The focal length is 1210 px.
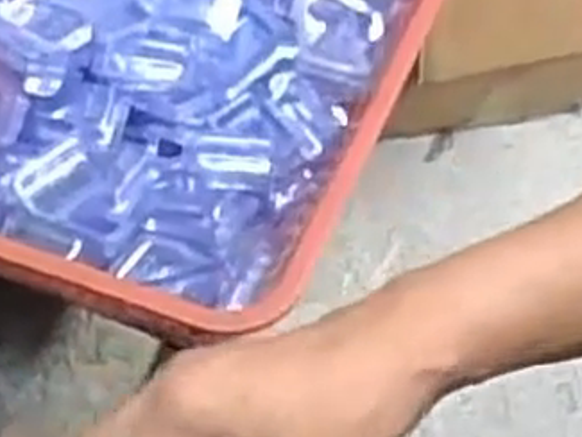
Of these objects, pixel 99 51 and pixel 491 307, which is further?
pixel 99 51

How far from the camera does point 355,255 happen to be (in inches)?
55.45

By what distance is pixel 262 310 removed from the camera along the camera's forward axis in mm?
851

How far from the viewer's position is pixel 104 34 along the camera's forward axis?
104.3 centimetres

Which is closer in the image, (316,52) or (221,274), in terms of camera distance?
(221,274)

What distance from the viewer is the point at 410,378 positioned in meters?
0.392

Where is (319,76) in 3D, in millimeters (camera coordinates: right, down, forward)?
(26, -129, 1099)

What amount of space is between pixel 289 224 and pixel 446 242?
0.497 m

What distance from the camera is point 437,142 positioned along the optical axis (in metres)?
1.498

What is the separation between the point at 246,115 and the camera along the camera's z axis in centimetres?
110.1

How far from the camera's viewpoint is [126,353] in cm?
122.9

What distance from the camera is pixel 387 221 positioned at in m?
1.458

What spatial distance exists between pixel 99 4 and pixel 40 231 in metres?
0.219

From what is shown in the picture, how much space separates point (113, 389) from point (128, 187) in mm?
274

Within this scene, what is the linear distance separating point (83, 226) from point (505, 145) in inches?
28.18

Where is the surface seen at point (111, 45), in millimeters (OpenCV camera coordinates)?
(-156, -150, 1047)

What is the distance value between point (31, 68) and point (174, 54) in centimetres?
14.3

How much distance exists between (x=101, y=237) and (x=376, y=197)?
0.531 metres

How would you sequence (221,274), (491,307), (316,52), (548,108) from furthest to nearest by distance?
(548,108)
(316,52)
(221,274)
(491,307)

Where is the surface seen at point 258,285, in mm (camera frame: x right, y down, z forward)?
(-26, 54, 975)

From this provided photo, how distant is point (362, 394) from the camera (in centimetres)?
39.1

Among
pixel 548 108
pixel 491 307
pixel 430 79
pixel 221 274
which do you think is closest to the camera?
pixel 491 307

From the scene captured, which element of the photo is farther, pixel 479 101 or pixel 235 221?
pixel 479 101
